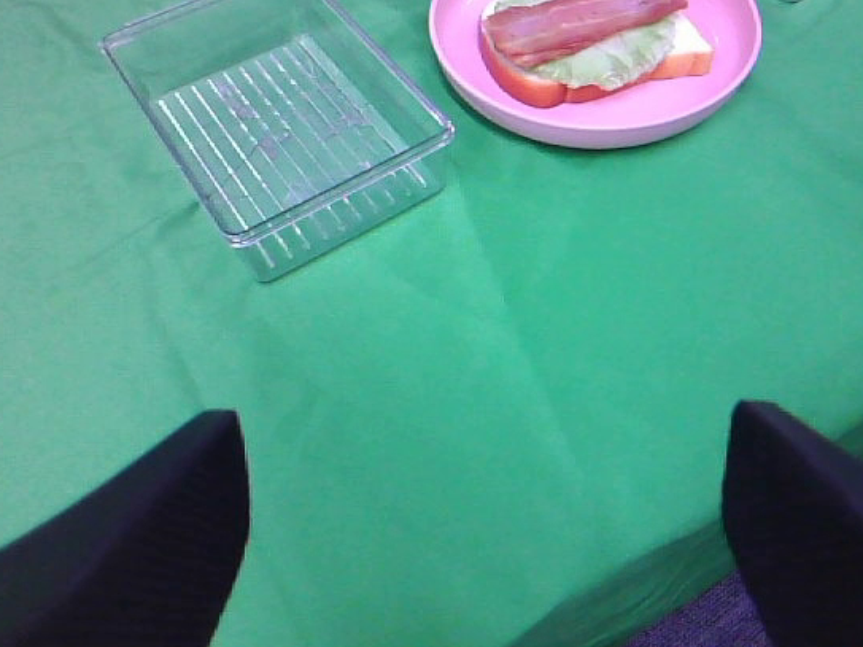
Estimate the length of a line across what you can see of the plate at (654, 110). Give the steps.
Real size: about 20.9 cm
Edge pixels: (429, 32), (760, 32)
Size in the image = 760 - 429 = 331 px
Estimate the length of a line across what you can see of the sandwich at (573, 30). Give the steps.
Real size: about 13.6 cm
Edge pixels: (480, 52), (688, 4)
Size in the image = sqrt((688 - 480)^2 + (52 - 4)^2) = 213 px
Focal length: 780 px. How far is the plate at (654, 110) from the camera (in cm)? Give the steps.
Distance from the camera = focal length * real size / size in the image = 780 * 20.9 / 331 = 49.3 cm
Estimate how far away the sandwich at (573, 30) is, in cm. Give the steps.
Distance from the camera = focal length * real size / size in the image = 780 * 13.6 / 213 = 49.8 cm
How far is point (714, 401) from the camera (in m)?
0.381
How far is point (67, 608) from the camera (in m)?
0.071
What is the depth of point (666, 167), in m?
0.469
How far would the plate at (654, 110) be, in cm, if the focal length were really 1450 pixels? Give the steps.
Distance from the camera = focal length * real size / size in the image = 1450 * 20.9 / 331 = 91.6 cm
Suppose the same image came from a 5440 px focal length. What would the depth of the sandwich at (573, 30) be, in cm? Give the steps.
Distance from the camera = focal length * real size / size in the image = 5440 * 13.6 / 213 = 347.3 cm
